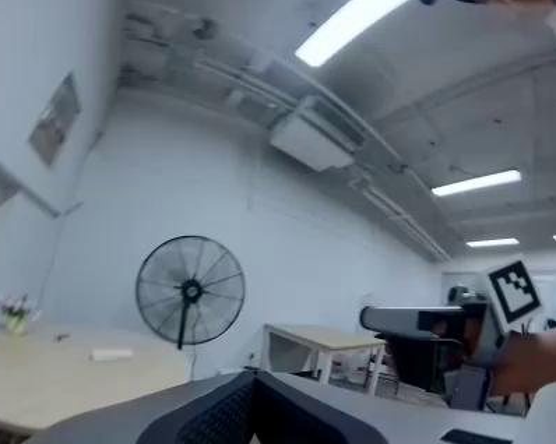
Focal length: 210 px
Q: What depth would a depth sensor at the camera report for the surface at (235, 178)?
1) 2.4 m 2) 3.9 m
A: 1)
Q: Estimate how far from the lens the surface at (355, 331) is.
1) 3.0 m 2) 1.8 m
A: 1)
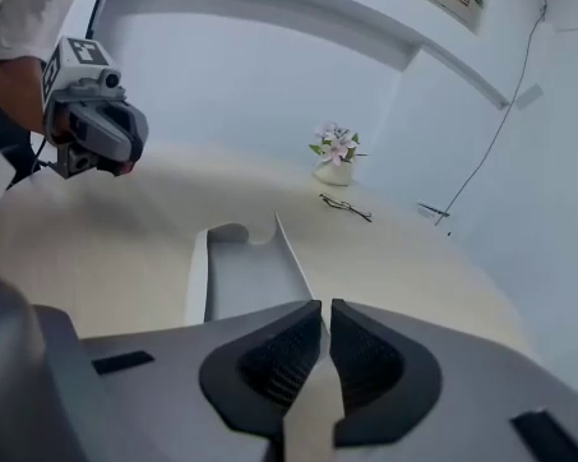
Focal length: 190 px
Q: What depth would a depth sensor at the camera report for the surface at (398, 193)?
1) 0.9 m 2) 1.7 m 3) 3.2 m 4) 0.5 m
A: 1)
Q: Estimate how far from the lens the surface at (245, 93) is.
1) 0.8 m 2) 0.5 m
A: 1)
